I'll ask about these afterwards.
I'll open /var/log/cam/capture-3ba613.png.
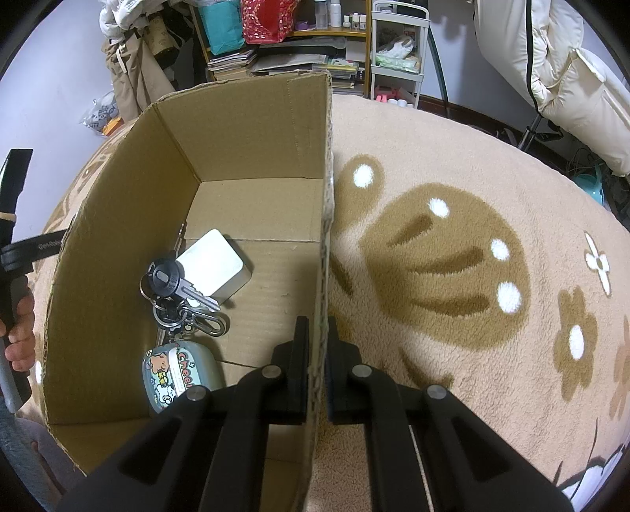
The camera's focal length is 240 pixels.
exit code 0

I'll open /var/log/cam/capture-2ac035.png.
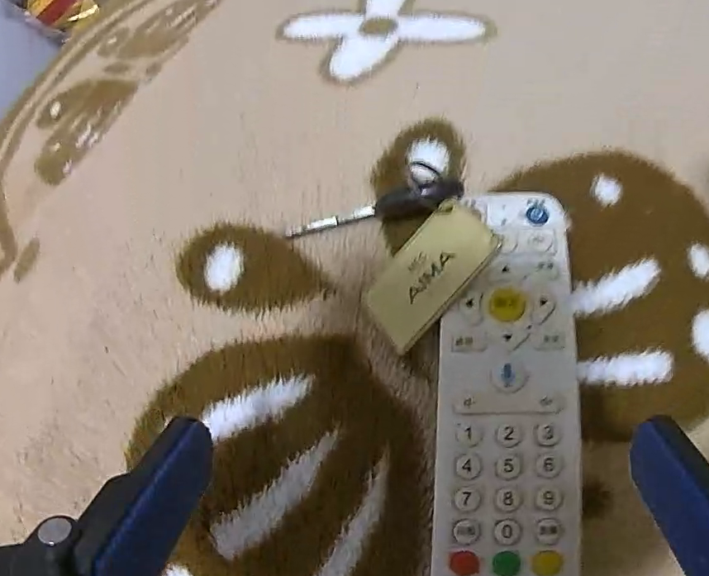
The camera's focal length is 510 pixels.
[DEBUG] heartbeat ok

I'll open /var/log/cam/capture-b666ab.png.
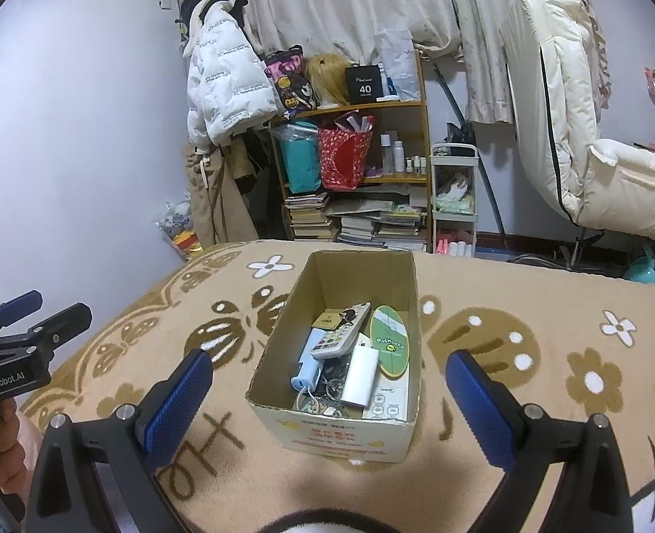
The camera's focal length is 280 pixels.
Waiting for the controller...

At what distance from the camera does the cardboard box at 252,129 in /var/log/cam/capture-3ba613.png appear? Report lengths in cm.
17.0 centimetres.
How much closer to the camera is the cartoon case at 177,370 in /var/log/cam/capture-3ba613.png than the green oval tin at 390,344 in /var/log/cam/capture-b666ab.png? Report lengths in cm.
22.1 centimetres.
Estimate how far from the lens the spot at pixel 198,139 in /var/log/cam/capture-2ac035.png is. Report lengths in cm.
23.5 centimetres.
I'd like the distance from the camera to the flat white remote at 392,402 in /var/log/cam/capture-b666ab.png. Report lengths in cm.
28.7 centimetres.
